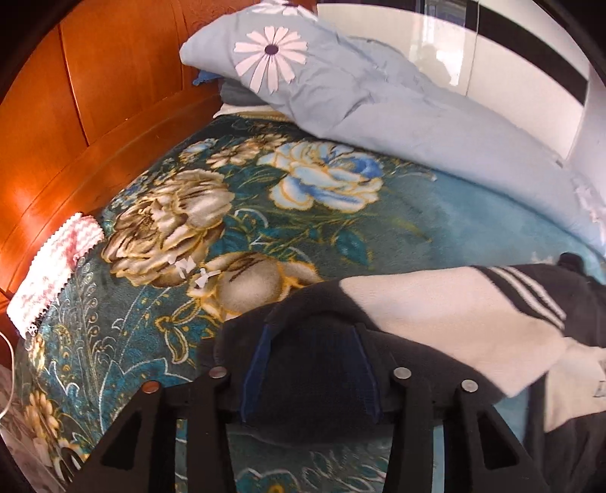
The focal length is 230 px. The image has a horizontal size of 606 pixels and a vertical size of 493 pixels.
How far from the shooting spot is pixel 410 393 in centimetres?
6.3

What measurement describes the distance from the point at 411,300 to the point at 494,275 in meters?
0.115

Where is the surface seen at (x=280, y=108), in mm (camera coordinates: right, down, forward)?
(-47, -288, 350)

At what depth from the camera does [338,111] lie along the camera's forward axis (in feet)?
1.125

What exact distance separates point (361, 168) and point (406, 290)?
0.238m

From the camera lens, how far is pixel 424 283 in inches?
7.15

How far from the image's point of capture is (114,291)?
0.200 meters

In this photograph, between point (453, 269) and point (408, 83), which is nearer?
point (453, 269)

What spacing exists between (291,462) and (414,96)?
73.7cm

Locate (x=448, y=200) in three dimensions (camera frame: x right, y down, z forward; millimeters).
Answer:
(215, -102, 296)

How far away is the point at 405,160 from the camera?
0.357 meters

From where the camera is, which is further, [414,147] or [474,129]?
[474,129]

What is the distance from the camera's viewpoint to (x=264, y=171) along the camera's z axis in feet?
1.084

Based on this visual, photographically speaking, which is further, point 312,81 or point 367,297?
point 312,81

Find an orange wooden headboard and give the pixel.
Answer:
(76, 114)

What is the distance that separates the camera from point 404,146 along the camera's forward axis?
0.340 metres

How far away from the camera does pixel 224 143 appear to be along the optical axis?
395 mm

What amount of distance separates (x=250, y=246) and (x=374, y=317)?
0.488 ft
